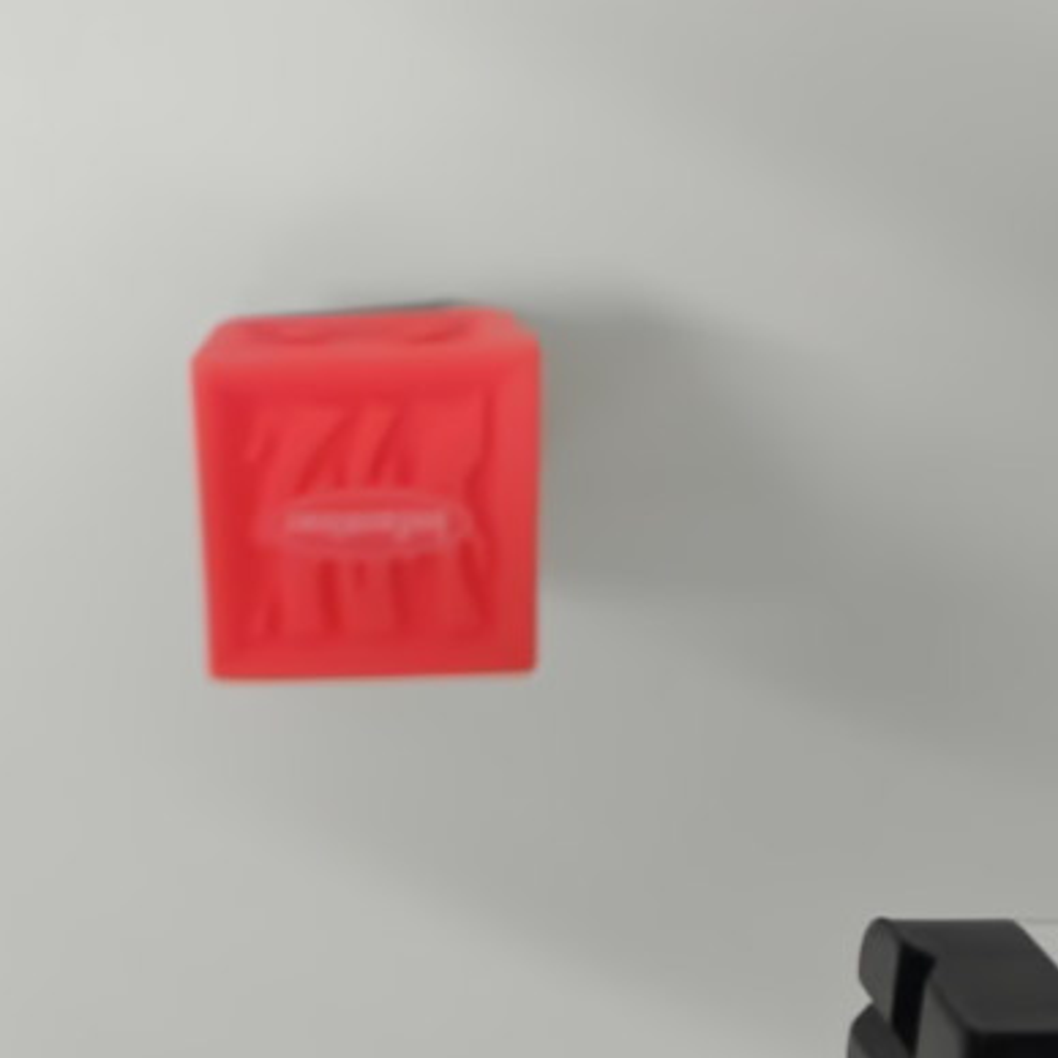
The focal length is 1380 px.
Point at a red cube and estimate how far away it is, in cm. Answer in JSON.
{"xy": [366, 437], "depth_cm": 21.9}
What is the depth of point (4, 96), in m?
0.304
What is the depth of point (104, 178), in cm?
30.9
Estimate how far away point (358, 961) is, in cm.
36.2
